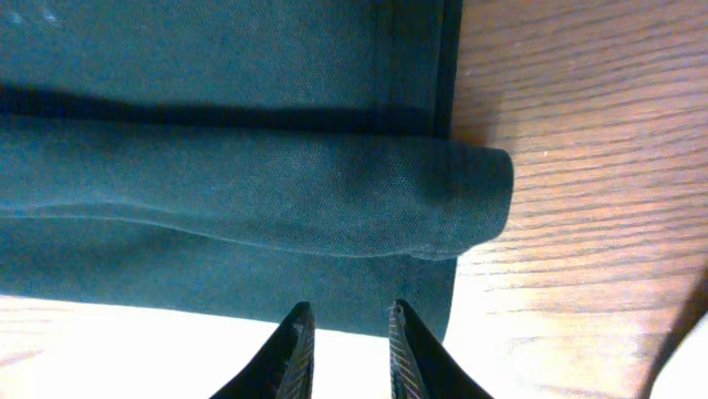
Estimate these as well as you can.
Query: Tell me how far into the scene the black fabric at pixel x=281, y=204 sits, measured from the camera. Measure in inches.
Result: About 4.6 in
Query: Say whether the arm needs to shift left or right to align with the black fabric at pixel x=281, y=204.
Result: Left
Query: In the wrist cam, what up/down offset separates the end effector's pointing axis from the black fabric at pixel x=281, y=204 (inches)?
Result: Up 0.8 in
